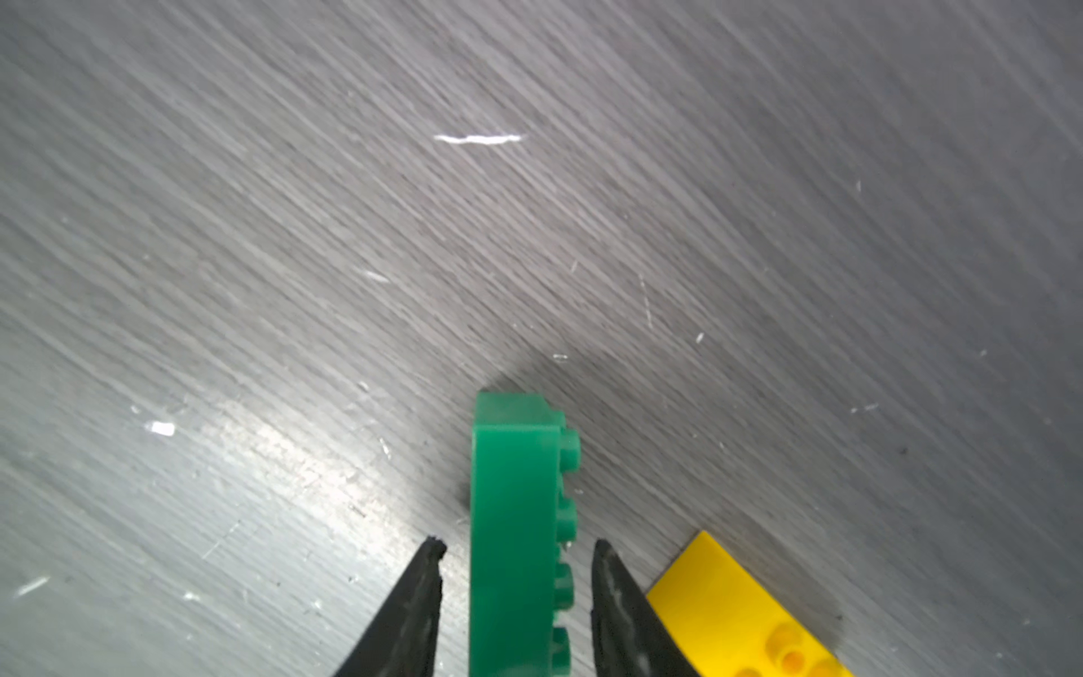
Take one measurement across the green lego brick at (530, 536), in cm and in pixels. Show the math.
Actual size ≈ 2.2 cm
Edge pixels: (471, 534), (574, 538)
Apparent size = sqrt((574 - 471)^2 + (538 - 534)^2) = 103 px
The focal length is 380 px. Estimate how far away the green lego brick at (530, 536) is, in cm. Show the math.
Distance = focal length * actual size / apparent size = 380 * 2.2 / 103 = 8.1 cm
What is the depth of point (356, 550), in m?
0.110
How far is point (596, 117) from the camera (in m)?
0.105
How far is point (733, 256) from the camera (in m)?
0.111
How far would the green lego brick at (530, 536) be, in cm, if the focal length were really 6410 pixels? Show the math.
Distance = focal length * actual size / apparent size = 6410 * 2.2 / 103 = 136.9 cm
